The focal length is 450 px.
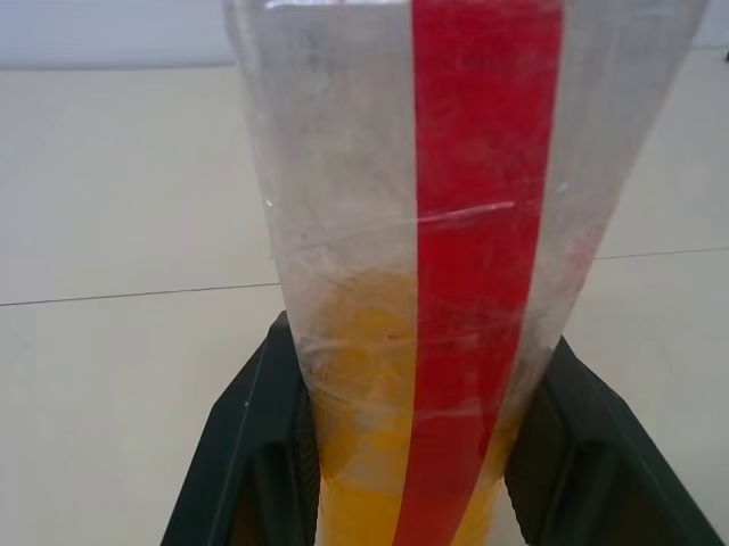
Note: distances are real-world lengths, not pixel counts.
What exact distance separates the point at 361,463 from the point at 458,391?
0.064ft

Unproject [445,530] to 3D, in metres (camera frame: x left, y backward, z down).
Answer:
(-0.014, -0.073, 0.041)

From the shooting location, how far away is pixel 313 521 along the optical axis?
0.224 ft

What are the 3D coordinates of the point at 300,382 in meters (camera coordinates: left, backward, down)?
(0.009, -0.064, 0.015)

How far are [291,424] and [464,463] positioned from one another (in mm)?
27

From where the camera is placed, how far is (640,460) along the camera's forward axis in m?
0.06

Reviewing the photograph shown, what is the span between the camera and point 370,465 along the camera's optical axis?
6.6 centimetres

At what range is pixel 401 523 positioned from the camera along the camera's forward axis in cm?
7.1

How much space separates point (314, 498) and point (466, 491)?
0.02 m

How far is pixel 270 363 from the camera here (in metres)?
0.07

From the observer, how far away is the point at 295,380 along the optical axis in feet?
0.21

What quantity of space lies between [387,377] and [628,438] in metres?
0.03

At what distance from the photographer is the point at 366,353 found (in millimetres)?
60

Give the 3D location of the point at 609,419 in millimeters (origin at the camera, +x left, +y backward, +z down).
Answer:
(-34, -62, 20)

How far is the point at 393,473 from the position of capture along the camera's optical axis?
0.216 feet

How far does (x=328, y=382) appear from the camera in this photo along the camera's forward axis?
0.06 metres

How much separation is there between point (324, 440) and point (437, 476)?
0.058 ft

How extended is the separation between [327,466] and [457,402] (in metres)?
0.03
